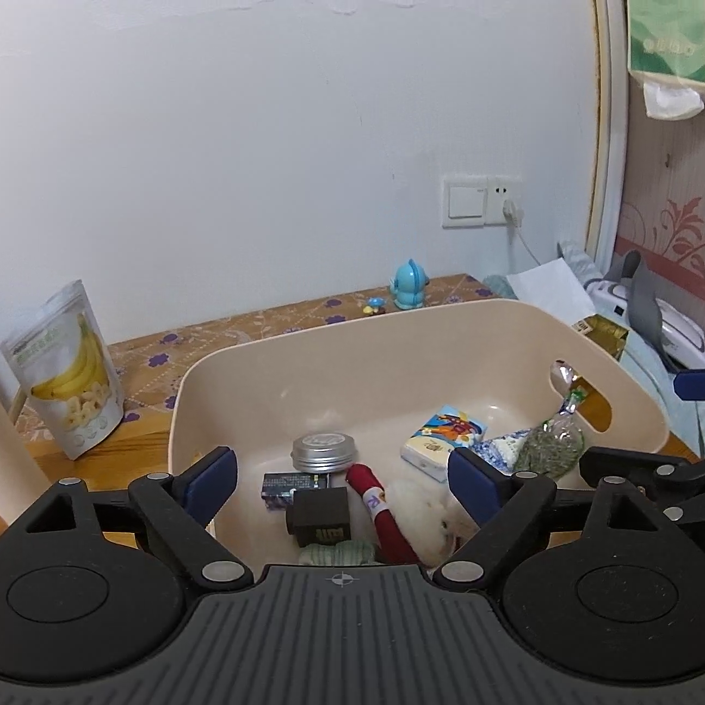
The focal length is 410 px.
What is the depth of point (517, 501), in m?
0.08
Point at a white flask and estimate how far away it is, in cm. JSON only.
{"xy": [1, 467], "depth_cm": 22.3}
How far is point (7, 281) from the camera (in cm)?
43.4
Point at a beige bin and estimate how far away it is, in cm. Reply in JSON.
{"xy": [370, 379], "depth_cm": 33.3}
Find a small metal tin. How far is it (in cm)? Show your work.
Position in the image: (318, 452)
Edges: (291, 453), (355, 453)
Size in pixels = 355 - 291 = 64 px
Actual size ≈ 5.0 cm
Depth = focal length * actual size / size in pixels = 410 * 5.0 / 64 = 32.0 cm
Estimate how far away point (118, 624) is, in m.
0.04
